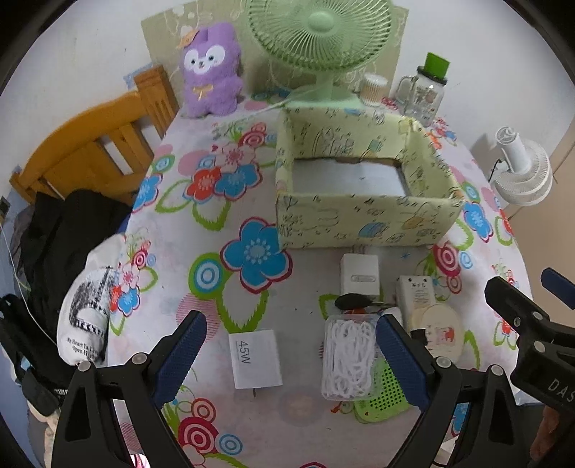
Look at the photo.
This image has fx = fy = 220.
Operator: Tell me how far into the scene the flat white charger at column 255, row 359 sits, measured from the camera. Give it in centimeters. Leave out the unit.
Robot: 18.6
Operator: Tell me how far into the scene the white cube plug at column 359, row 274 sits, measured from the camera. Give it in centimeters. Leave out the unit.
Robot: 22.3
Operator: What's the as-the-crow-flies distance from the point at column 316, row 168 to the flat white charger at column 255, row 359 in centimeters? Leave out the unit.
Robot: 26.0
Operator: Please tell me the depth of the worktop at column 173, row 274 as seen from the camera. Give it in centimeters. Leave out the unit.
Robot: 24.8
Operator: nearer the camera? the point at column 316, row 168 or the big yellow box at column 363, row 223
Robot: big yellow box at column 363, row 223
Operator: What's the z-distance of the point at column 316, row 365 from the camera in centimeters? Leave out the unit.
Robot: 20.6
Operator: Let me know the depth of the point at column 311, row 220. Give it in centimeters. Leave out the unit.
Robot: 20.1
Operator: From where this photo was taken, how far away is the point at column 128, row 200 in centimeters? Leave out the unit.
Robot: 67.3
